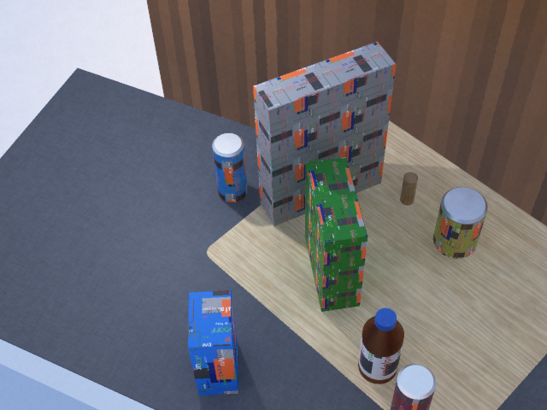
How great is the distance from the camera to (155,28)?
1980 mm

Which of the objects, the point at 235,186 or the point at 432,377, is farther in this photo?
the point at 235,186

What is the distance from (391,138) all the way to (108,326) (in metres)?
0.622

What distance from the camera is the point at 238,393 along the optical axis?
1.296m

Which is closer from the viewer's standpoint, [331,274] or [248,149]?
[331,274]

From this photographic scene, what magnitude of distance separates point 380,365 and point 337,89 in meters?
0.414

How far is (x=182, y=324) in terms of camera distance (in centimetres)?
137.1

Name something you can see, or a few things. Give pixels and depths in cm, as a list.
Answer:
- cylinder (408, 188): 146.2 cm

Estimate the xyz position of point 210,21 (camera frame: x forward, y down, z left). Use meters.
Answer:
(1.879, -0.405, 0.139)

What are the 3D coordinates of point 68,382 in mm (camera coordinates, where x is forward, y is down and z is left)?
(741, 154, 178)

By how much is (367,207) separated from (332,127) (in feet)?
0.702

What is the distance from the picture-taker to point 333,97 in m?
1.288

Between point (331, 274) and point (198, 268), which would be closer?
point (331, 274)

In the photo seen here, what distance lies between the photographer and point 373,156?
1.456 m

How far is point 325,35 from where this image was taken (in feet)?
5.762

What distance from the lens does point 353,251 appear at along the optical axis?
1247 millimetres

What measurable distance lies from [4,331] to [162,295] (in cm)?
25.8

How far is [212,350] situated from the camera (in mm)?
1179
